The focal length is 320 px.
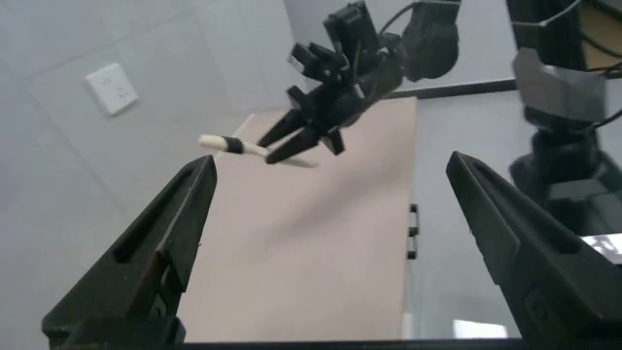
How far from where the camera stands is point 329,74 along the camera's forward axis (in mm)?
401

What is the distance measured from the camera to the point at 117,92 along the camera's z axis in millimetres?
708

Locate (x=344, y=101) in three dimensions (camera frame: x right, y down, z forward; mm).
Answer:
(49, -100, 419)

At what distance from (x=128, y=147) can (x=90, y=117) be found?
10.1cm

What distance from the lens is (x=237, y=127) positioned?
110.8 centimetres

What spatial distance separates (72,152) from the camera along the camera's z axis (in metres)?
0.615

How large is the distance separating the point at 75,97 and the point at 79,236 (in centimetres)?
27.5

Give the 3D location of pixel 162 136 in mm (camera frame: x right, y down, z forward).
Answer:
(-373, -104, 815)

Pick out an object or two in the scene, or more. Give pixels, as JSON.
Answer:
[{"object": "utensil", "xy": [238, 146]}]

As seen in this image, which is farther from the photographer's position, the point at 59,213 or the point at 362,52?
the point at 59,213

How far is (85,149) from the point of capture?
2.093 feet

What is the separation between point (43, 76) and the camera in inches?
22.84

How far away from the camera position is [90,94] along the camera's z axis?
65.5 cm

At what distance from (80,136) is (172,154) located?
0.763ft

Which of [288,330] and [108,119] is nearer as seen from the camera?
[288,330]

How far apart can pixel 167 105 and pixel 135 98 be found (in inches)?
3.71

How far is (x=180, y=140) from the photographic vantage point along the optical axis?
0.869 m

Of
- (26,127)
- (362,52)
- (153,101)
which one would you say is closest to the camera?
(362,52)
